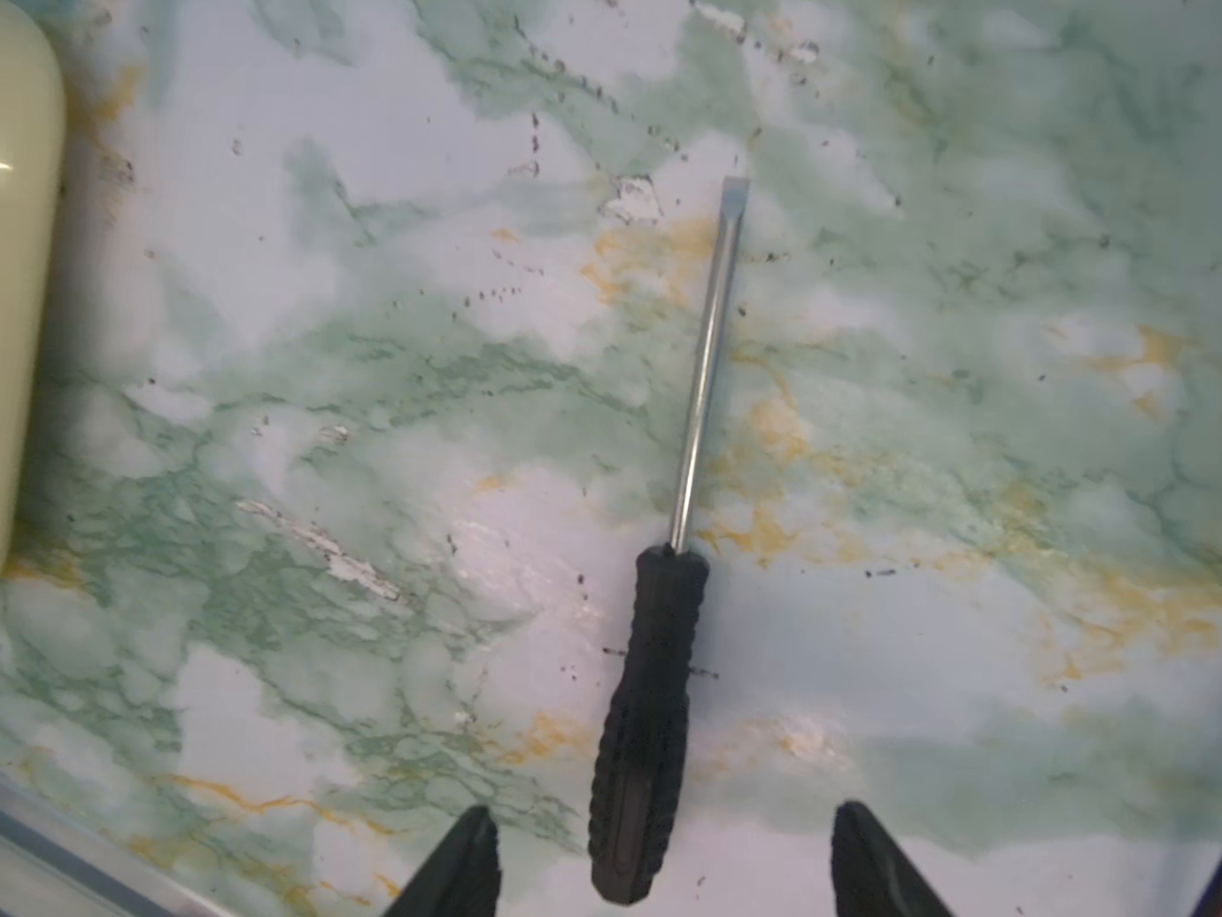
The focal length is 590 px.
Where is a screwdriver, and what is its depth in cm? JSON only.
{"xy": [641, 754], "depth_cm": 12.6}
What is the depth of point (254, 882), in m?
0.163
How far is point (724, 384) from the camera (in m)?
0.128
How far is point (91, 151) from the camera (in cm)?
13.8
